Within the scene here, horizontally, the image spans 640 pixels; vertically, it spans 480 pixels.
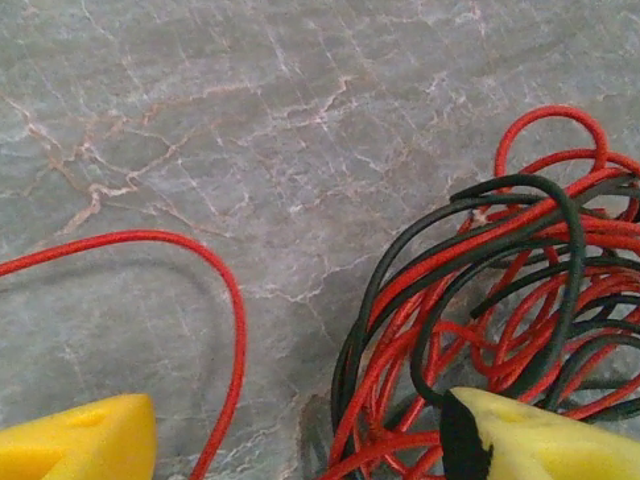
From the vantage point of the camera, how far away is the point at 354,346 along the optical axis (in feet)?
0.491

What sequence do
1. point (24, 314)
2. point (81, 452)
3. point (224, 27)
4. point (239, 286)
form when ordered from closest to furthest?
point (81, 452)
point (24, 314)
point (239, 286)
point (224, 27)

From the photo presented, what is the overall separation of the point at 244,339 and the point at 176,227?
4.3 cm

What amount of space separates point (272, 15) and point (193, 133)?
65 mm

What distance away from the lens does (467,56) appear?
0.239 m

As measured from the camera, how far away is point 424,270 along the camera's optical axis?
15.2 cm

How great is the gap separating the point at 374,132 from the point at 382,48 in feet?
0.138

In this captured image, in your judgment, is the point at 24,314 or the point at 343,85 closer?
the point at 24,314

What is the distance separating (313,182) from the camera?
19.2 centimetres

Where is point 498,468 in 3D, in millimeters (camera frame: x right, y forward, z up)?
(23, 70, -30)

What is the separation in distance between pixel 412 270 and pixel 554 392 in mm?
57

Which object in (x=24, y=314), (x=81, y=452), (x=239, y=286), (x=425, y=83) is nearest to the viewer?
(x=81, y=452)

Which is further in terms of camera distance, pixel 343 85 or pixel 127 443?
pixel 343 85

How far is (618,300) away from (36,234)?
0.197 metres

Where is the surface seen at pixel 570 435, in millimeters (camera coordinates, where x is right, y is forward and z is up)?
(35, 74, -27)

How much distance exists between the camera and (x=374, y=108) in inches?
8.30

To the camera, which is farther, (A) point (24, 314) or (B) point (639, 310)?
(B) point (639, 310)

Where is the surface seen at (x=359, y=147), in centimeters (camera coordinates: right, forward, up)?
(1.5, 20.3, 3.6)

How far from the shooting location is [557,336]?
0.137 m

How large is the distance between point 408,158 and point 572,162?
0.087 meters

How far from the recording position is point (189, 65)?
0.186 m

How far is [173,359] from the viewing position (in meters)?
0.157

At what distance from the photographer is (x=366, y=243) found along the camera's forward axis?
193 mm
